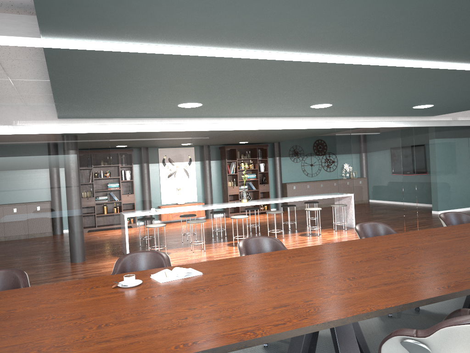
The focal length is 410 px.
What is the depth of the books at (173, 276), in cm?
257.6
